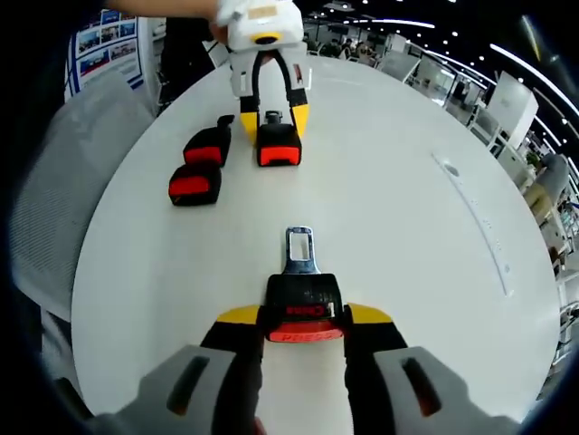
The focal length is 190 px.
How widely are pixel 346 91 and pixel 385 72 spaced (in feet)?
4.03

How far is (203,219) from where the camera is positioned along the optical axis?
16.7 centimetres

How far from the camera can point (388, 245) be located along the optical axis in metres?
0.17

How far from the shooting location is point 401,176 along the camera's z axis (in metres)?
0.23

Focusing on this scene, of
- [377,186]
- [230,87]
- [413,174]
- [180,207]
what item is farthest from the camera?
[230,87]

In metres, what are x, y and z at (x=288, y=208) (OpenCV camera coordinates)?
(-0.008, -0.012, 0.182)

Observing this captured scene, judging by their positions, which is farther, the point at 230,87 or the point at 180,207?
the point at 230,87

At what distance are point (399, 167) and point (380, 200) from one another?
92 mm

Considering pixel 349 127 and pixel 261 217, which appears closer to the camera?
pixel 261 217

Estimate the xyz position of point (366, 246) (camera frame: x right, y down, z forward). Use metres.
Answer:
(0.064, 0.023, 0.165)

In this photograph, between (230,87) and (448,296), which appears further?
(230,87)

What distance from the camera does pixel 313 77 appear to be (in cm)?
52.0

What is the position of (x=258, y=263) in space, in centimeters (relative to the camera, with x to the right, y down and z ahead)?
(-3.0, 3.3, 14.8)

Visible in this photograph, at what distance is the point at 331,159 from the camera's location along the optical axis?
23.3cm

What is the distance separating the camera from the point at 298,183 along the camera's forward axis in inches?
7.97

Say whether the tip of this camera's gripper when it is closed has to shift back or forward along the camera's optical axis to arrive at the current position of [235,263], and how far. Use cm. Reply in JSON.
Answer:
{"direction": "forward", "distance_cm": 2.1}

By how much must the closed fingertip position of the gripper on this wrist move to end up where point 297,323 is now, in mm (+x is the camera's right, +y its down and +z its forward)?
(-4, -2, -23)

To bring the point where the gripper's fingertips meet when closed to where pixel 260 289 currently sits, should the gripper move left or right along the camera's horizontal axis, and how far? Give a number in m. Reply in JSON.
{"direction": "left", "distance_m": 0.031}

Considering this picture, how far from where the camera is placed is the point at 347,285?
0.470ft

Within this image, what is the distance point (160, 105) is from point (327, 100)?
71.41 inches

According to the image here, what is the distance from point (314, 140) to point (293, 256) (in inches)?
7.05

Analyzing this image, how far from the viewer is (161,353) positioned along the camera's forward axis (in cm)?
9.4

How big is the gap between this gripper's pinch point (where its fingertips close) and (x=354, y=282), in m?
0.05

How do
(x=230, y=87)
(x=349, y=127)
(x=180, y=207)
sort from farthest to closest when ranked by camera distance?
1. (x=230, y=87)
2. (x=349, y=127)
3. (x=180, y=207)

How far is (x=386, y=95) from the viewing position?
50.6 cm

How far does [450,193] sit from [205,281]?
34.4 cm

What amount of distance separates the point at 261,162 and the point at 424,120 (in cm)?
53.0
